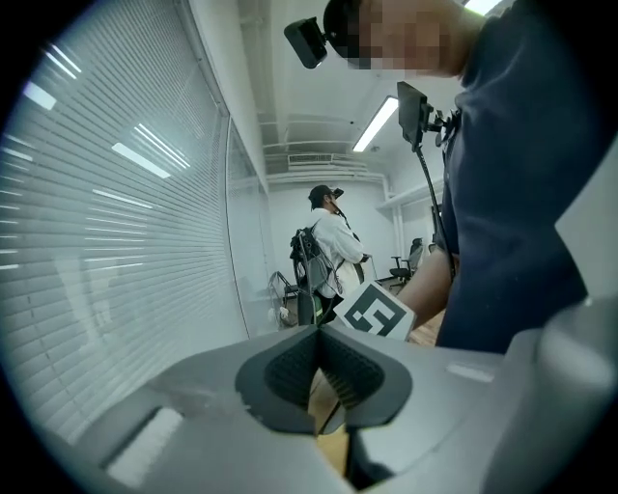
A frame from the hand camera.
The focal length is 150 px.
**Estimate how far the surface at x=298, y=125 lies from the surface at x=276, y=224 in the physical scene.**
about 6.7 feet

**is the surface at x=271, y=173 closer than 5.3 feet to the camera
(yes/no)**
no

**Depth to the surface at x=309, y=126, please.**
about 7.4 feet

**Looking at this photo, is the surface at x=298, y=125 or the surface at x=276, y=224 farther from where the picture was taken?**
the surface at x=276, y=224

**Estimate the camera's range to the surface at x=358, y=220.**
about 11.5 feet

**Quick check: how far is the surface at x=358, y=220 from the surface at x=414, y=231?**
about 4.5 feet

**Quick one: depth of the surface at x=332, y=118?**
about 6.8 feet

